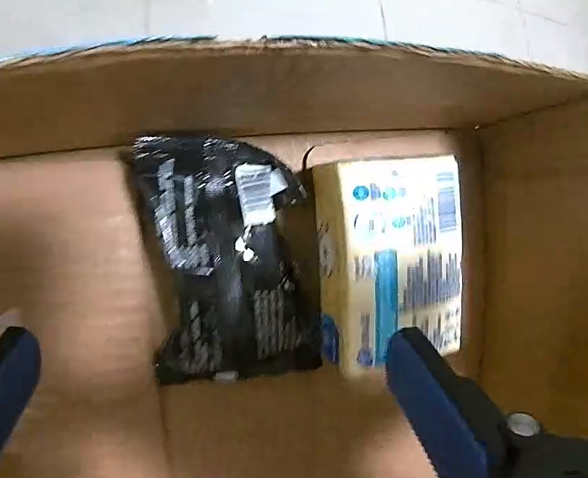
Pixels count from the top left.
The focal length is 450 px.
**Question:** What distance separates pixel <258, 451> from the camera?
A) 46 centimeters
B) 22 centimeters
**Answer:** B) 22 centimeters

**Question:** What distance separates the black soft packet at <221, 262> from the camera?
A) 12 centimeters
B) 29 centimeters
C) 18 centimeters
**Answer:** C) 18 centimeters

**Question:** What distance separates the open cardboard box at <77, 115> from the camera?
A) 4 centimeters
B) 7 centimeters
C) 13 centimeters
**Answer:** C) 13 centimeters

**Question:** What distance separates pixel <489, 246> from the camera?
A) 26 centimeters
B) 12 centimeters
**Answer:** A) 26 centimeters

**Question:** What distance separates pixel <526, 273> from the camera?
A) 23 centimeters
B) 39 centimeters
**Answer:** A) 23 centimeters

